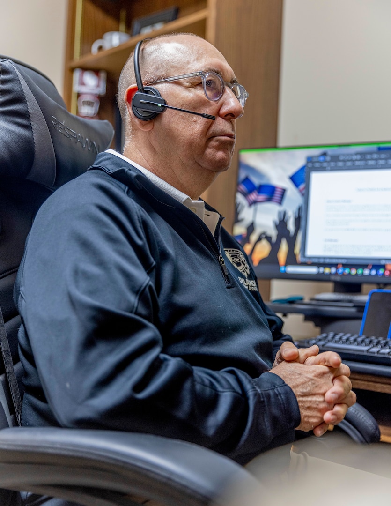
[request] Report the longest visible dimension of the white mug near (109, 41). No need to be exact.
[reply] 0.1 metres
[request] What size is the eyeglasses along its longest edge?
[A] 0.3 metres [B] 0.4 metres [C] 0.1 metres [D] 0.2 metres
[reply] [D] 0.2 metres
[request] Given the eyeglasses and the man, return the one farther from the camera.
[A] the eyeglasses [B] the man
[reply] [A] the eyeglasses
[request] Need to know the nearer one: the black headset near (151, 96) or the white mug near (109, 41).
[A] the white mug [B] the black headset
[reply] [B] the black headset
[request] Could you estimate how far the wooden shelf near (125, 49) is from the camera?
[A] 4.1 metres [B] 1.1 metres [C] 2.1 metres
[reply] [C] 2.1 metres
